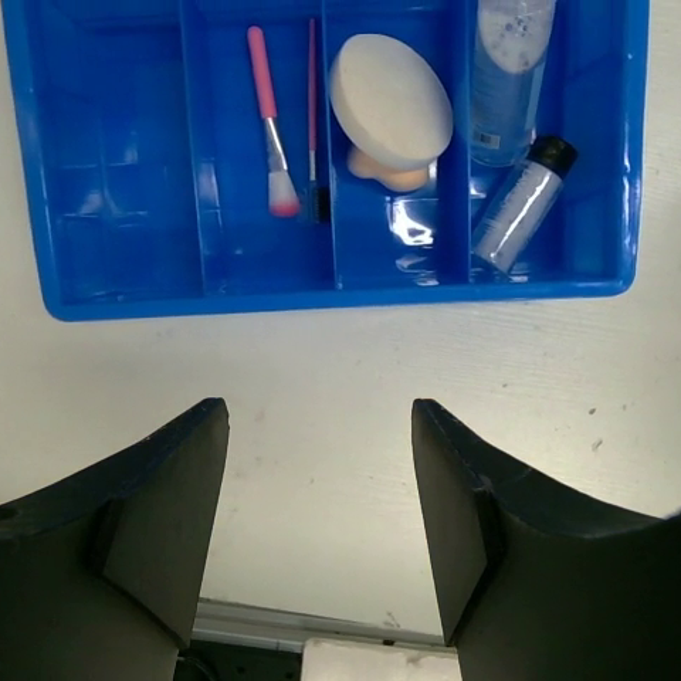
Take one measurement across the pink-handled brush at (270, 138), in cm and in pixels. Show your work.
Real span: about 12.1 cm
Edge pixels: (249, 31), (286, 216)
Span in pixels = sqrt((286 - 249)^2 + (216 - 31)^2) = 189 px
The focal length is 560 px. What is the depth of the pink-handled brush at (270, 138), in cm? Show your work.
Distance = focal length * real span / span in pixels = 560 * 12.1 / 189 = 35.9 cm
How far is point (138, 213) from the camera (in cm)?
39.1
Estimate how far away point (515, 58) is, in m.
0.307
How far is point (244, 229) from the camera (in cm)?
39.3
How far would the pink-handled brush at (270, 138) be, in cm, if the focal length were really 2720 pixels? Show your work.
Distance = focal length * real span / span in pixels = 2720 * 12.1 / 189 = 174.1 cm
